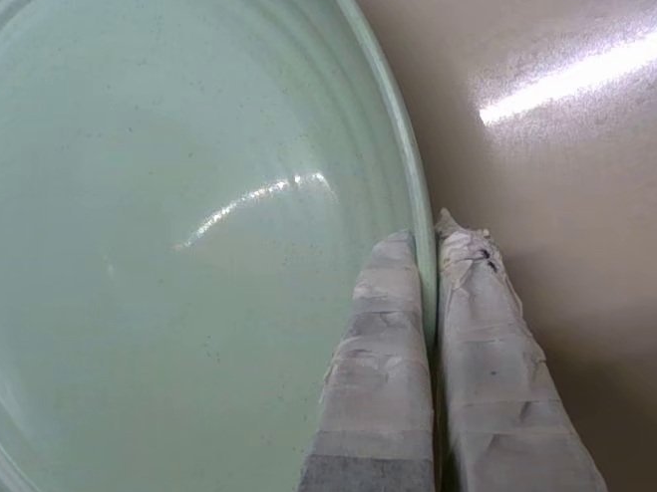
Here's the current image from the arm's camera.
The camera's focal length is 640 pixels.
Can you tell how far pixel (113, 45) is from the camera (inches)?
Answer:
Estimated at 7.4 inches.
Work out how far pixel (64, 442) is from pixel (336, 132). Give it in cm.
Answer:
About 13.5 centimeters apart.
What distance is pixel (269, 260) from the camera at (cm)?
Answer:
18.1 centimeters or so.
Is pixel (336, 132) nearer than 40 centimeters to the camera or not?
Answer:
Yes.
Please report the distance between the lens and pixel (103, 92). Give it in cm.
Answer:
It's 19.1 centimeters away.
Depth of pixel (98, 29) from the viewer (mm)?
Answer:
That's 189 millimeters.
